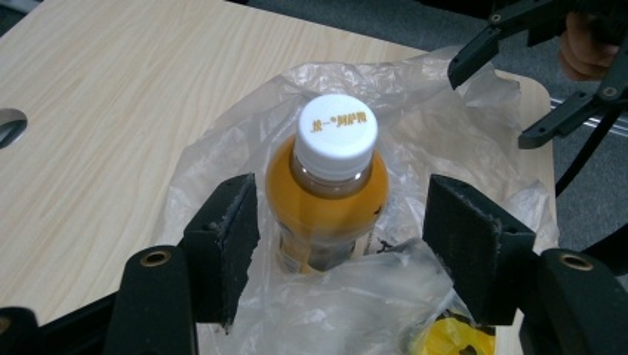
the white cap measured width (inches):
1.1
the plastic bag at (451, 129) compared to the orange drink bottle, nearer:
orange drink bottle
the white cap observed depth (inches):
4.5
